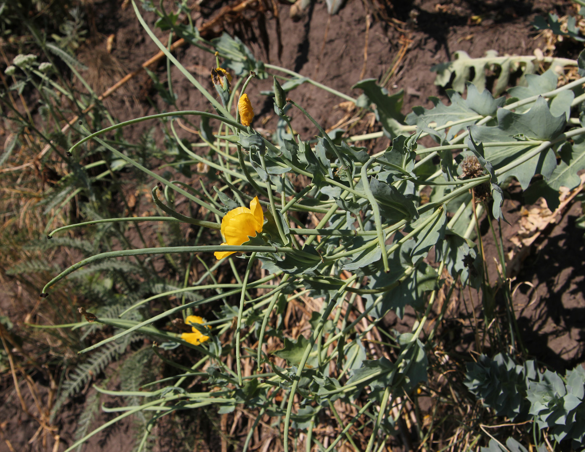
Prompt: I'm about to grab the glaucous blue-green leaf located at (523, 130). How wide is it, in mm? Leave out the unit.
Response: 91

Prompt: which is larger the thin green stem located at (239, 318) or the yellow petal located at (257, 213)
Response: thin green stem

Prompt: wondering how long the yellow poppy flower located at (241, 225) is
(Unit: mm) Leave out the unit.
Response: 68

